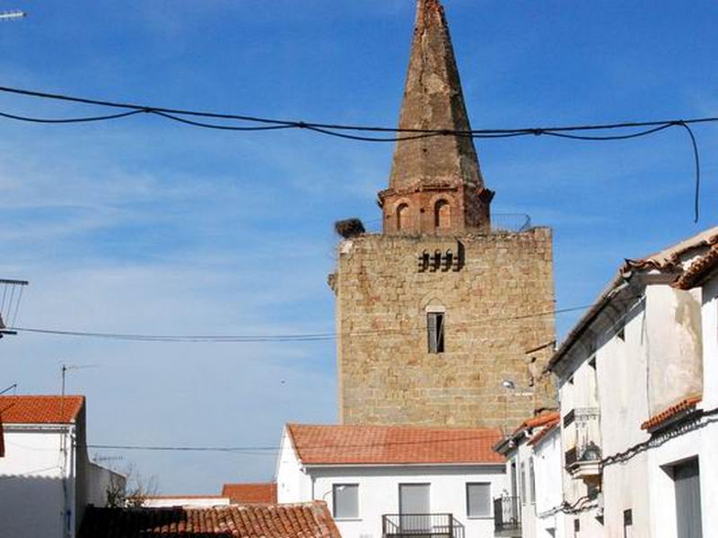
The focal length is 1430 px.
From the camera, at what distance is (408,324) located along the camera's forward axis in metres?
52.2

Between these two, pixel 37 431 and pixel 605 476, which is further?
pixel 37 431

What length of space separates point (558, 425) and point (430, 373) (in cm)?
2349

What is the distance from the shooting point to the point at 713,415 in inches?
580

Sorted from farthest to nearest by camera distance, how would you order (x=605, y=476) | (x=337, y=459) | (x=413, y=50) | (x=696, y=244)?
(x=413, y=50) → (x=337, y=459) → (x=605, y=476) → (x=696, y=244)

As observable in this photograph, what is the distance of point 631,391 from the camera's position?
19.4 m

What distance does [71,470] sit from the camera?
35.0 meters

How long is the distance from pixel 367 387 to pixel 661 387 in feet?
113

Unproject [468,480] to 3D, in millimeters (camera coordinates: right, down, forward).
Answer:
(3604, 6928, 46719)

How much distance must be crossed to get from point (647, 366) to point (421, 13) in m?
38.8

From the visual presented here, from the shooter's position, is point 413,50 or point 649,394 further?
point 413,50

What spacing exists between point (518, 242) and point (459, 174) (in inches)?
133

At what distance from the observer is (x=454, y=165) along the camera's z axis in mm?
53344

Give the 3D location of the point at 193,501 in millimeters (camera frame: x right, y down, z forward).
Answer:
(-7914, 11132, 68125)

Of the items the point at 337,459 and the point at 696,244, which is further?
the point at 337,459

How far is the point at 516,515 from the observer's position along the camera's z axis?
38938 millimetres

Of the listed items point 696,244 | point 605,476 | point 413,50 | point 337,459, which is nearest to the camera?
point 696,244

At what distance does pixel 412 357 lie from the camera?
2046 inches

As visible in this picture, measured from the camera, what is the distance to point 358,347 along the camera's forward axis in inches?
2039

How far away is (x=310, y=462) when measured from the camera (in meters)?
46.1

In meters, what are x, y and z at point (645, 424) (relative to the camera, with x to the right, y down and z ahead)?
(3.55, 1.93, 17.64)

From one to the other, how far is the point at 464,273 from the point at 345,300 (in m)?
4.56

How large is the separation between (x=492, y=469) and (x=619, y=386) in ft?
88.1
